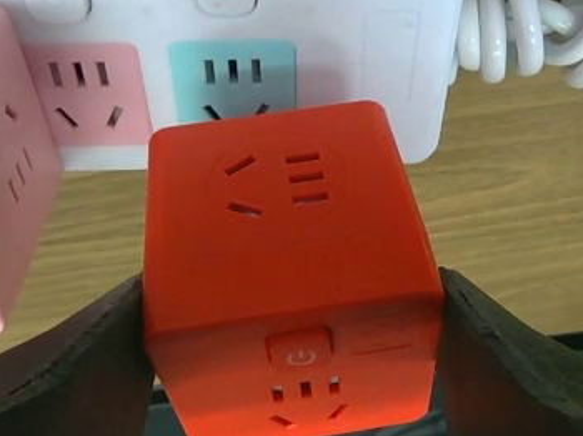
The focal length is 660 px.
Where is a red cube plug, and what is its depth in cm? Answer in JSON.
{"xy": [293, 293], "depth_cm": 12.6}
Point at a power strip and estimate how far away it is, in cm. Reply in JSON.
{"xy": [169, 2], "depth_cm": 16.7}
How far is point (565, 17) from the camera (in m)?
0.187
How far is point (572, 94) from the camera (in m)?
0.231
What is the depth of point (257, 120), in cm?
15.9
